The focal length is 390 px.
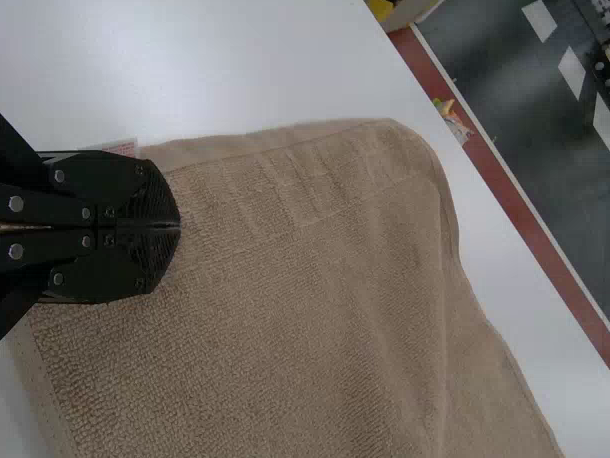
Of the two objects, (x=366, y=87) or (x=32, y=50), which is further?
(x=366, y=87)

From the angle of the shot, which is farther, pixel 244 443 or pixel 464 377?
pixel 464 377

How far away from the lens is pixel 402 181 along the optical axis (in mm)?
349

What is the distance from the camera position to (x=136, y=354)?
17.9 centimetres

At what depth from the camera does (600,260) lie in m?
3.370

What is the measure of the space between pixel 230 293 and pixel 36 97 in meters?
0.136

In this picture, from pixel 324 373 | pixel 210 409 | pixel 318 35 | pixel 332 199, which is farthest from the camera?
pixel 318 35

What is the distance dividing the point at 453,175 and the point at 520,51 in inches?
192.31

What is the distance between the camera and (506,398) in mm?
335

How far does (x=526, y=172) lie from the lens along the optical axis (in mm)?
3030

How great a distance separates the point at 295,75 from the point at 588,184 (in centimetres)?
481.5

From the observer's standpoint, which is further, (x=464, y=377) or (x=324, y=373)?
(x=464, y=377)

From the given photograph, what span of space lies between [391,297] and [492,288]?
15.0 centimetres

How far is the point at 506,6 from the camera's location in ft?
15.397

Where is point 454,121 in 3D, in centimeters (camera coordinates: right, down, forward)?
(70.1, -50.5, 182.4)

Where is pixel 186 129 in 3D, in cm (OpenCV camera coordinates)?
(-7.1, -6.0, 23.5)

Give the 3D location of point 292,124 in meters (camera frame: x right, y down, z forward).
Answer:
(-0.009, -0.078, 0.292)

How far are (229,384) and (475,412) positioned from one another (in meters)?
0.213

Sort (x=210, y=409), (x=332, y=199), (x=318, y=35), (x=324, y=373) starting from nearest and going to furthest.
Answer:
(x=210, y=409) < (x=324, y=373) < (x=332, y=199) < (x=318, y=35)

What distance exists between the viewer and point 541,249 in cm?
265.0

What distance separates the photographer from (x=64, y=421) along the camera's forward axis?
158 millimetres

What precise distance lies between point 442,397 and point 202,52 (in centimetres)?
29.4

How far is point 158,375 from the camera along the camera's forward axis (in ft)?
0.595
